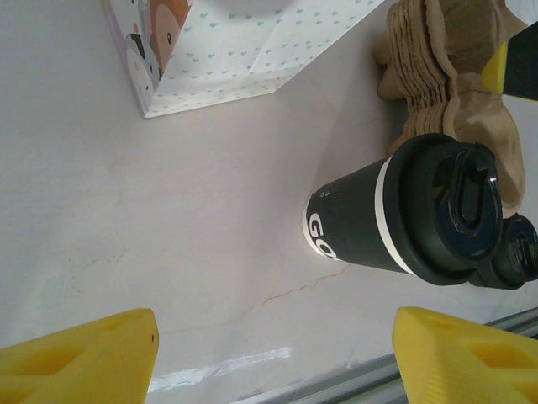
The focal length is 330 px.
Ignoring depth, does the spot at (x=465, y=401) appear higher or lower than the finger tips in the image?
Lower
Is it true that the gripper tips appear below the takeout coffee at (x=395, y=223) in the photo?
Yes
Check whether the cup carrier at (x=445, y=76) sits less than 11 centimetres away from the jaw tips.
No
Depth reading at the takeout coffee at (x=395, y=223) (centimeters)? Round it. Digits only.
18
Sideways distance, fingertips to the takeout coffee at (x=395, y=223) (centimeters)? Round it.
right: 6
